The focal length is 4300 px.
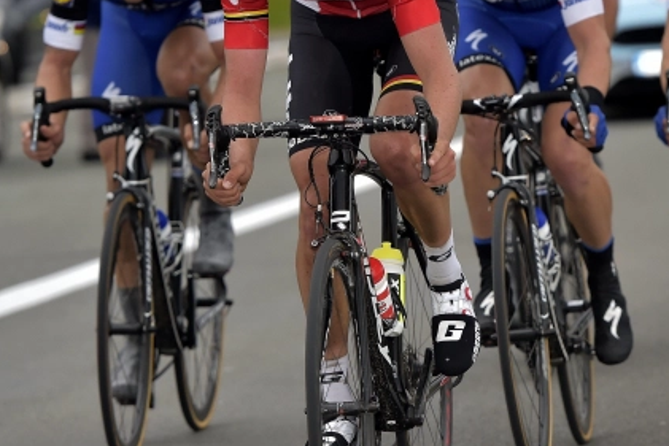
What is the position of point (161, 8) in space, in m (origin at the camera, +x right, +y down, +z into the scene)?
(-0.67, -0.83, 16.69)

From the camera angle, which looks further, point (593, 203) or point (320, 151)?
point (593, 203)

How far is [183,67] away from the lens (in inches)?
664

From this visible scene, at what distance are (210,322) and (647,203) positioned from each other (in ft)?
38.9

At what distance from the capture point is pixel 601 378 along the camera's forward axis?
1764 cm

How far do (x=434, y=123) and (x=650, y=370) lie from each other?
21.6ft

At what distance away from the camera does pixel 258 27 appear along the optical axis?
39.8ft

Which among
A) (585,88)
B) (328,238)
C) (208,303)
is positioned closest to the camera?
(328,238)

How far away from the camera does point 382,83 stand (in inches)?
511

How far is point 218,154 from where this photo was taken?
11649 millimetres

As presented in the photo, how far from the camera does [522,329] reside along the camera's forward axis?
1425 cm

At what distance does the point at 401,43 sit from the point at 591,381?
9.51 feet

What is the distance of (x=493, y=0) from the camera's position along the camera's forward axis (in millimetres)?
16063

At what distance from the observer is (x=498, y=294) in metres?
13.5

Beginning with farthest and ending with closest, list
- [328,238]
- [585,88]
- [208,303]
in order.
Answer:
[208,303] → [585,88] → [328,238]

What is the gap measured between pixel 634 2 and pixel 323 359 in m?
27.2

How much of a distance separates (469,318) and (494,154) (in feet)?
6.53

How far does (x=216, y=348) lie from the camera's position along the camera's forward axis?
16.9m

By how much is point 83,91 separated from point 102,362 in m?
26.9

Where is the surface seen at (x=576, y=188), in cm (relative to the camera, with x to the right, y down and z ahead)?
(88, -13, 1563)

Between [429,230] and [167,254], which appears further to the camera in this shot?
[167,254]

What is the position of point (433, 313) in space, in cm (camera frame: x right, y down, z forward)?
(30, 27, 1291)

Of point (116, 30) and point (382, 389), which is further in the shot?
point (116, 30)
